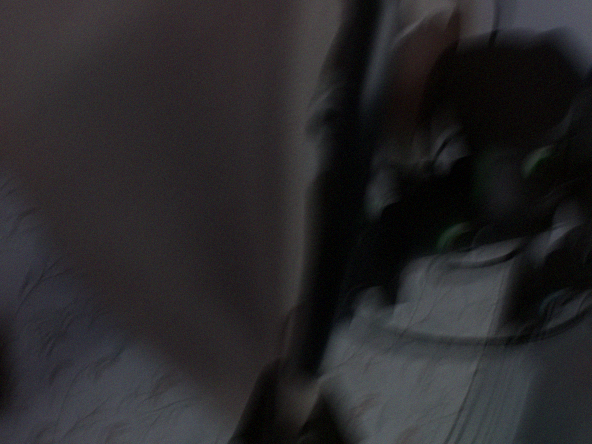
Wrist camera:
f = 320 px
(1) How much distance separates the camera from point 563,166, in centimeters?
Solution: About 8.6 cm.
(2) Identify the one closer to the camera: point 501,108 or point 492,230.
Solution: Point 501,108.
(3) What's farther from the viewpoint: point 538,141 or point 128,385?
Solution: Point 128,385.
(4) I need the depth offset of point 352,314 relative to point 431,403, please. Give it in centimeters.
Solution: About -7.7 cm.
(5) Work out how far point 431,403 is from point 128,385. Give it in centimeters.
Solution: About 29.0 cm.
